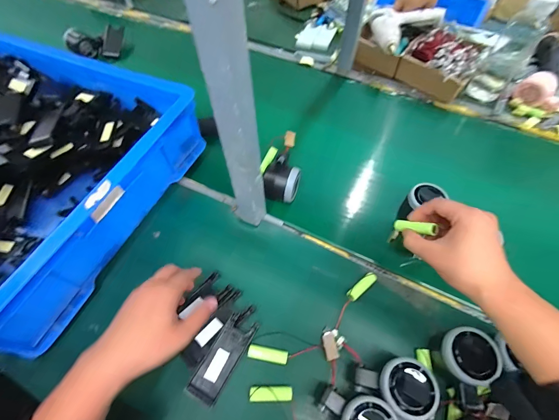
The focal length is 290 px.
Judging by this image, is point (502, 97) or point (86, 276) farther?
point (502, 97)

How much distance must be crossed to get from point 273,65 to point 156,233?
503 millimetres

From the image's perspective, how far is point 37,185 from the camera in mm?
483

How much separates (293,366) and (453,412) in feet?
0.61

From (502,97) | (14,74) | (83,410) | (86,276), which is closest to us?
(83,410)

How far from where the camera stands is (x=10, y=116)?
0.48 m

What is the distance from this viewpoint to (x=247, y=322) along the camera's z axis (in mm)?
384

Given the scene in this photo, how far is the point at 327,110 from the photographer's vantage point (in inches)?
27.28

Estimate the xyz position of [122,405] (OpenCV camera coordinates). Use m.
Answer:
(-0.173, 0.215, 0.320)

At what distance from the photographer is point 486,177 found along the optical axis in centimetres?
100.3

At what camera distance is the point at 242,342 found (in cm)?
37.2

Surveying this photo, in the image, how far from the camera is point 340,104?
69.9 cm

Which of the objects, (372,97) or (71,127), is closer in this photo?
(71,127)

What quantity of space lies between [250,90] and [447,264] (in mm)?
253

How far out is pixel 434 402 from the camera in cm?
30.1

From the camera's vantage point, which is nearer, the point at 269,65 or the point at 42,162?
the point at 42,162

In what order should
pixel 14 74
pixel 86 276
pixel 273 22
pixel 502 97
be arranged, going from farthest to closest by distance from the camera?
pixel 273 22 > pixel 502 97 > pixel 14 74 > pixel 86 276

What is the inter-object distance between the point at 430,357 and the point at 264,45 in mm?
749

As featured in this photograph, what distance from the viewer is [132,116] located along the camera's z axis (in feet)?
1.69

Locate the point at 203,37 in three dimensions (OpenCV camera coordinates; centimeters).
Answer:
(-5.6, -12.8, 21.5)

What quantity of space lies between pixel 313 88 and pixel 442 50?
0.27 metres

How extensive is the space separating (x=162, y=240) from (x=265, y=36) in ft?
2.01

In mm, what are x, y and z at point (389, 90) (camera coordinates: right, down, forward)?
(248, -269, 652)
